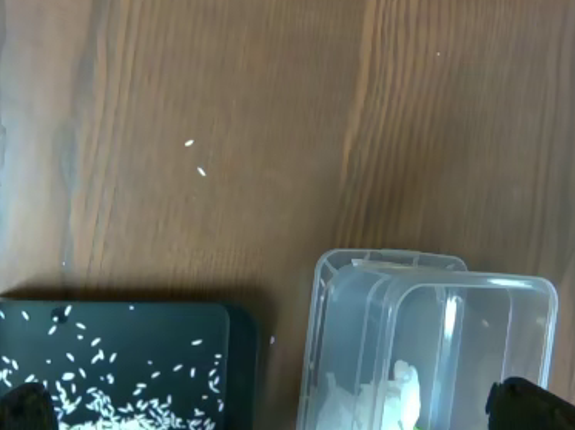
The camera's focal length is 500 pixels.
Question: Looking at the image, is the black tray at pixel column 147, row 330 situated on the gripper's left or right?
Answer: left

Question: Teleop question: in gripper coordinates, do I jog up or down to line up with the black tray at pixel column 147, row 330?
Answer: down

